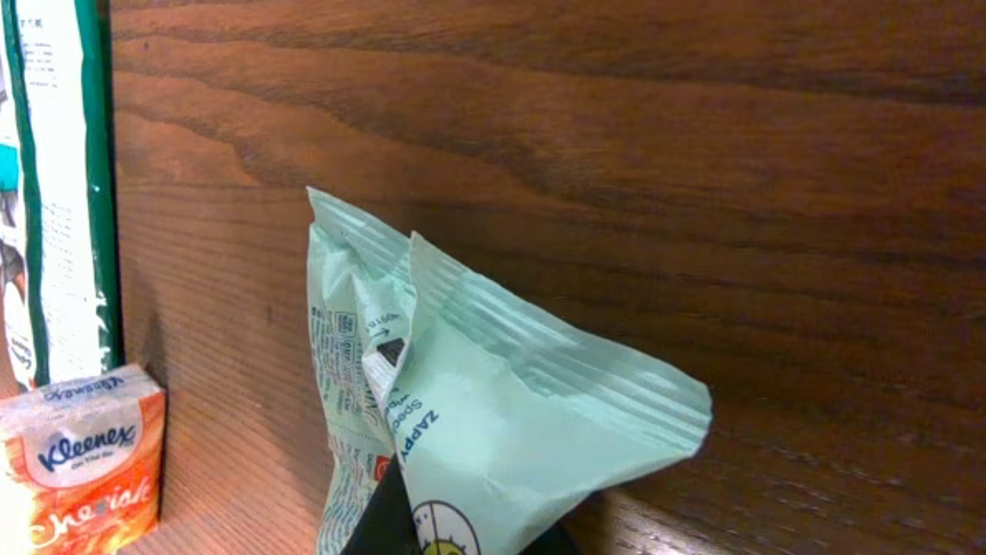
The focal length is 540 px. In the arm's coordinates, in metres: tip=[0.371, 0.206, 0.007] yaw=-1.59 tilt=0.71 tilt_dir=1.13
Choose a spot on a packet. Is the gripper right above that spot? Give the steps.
Packet: at (70, 436)
Where the gripper would land: (506, 457)
Gap right in the picture ~ -0.152 m
Gap up in the picture ~ -0.027 m, ignoring height (the point only appears above the landing spot because of the viewpoint)
Picture right, in the arm's axes = (cos(yaw), sin(yaw)) = (cos(-1.59), sin(-1.59)) = (-0.019, -1.000)
Picture up, in the arm's axes = (-sin(yaw), cos(yaw)) = (1.000, -0.019)
Move = gap right * picture right + gap up * picture up = -0.152 * (-0.019, -1.000) + (-0.027) * (1.000, -0.019) = (-0.024, 0.153) m
Target = tip + move = (0.371, 0.206) + (-0.024, 0.153) = (0.347, 0.359) m
Distance to move = sqrt((-0.024)**2 + 0.153**2) = 0.155 m
Lined up (within 0.02 m)? 0.155 >= 0.02, so no
